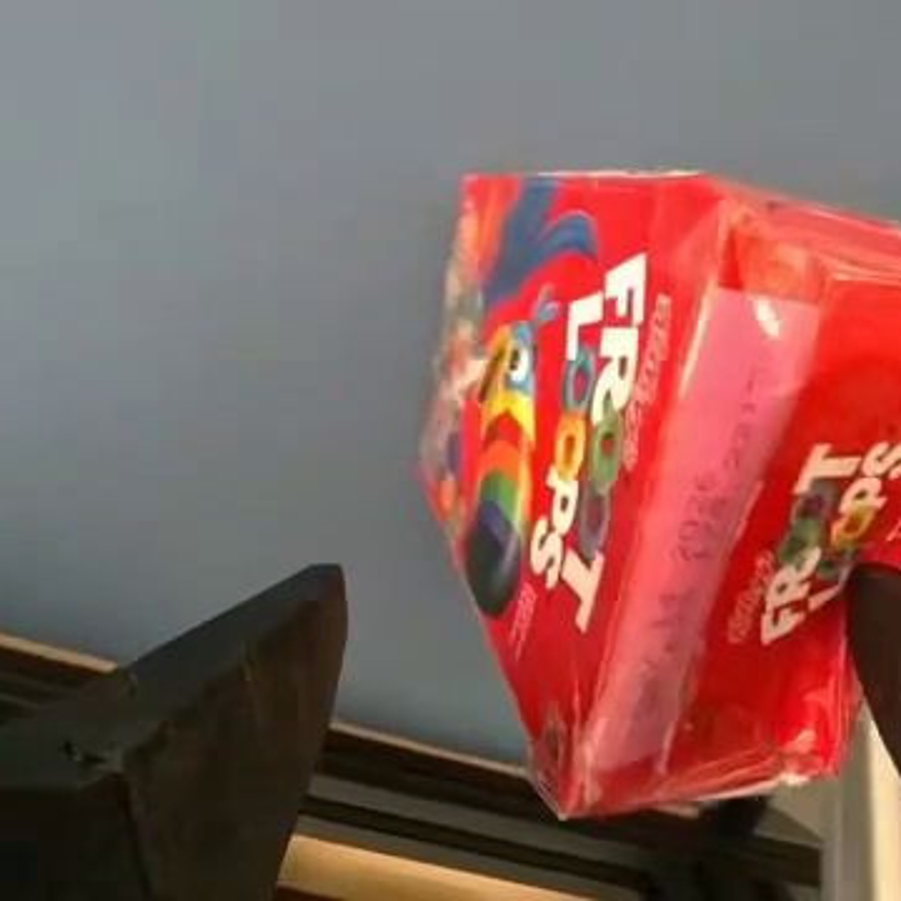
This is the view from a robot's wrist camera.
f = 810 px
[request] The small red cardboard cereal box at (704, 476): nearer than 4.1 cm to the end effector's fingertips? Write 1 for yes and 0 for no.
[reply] 1
